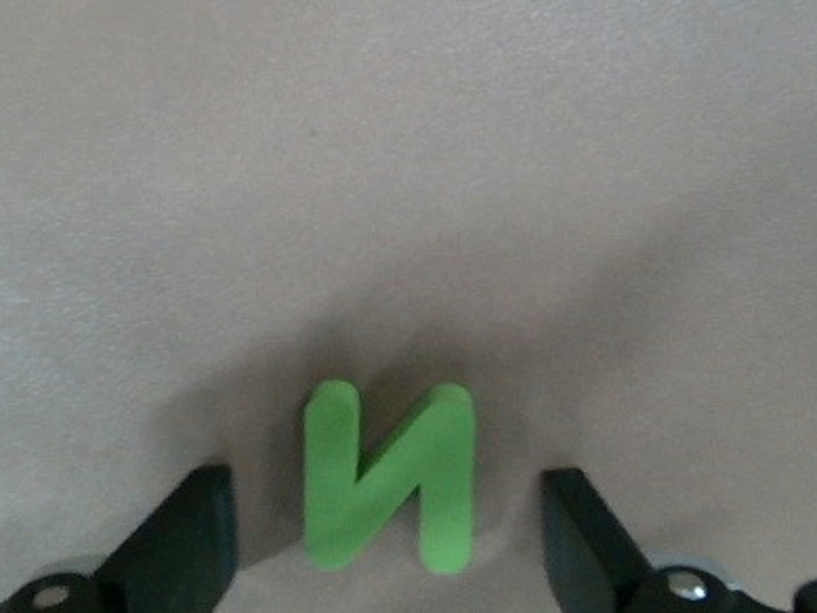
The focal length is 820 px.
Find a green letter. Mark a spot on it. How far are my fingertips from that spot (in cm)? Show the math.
Where the fingertips would meet: pixel (390, 494), depth ≈ 16.4 cm
Green letter: pixel (427, 456), depth ≈ 14.0 cm
Ahead = object depth - fingertip depth = 14.0 - 16.4 = -2.4 cm
Right of the fingertips ≈ 0.8 cm
Down from the fingertips ≈ -1.5 cm
Distance = √(ahead² + right² + down²) = √((-2.4)² + 0.8² + (-1.5)²) = 2.9 cm
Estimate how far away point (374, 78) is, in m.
0.143
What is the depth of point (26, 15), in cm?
14.3
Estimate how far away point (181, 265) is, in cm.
14.6
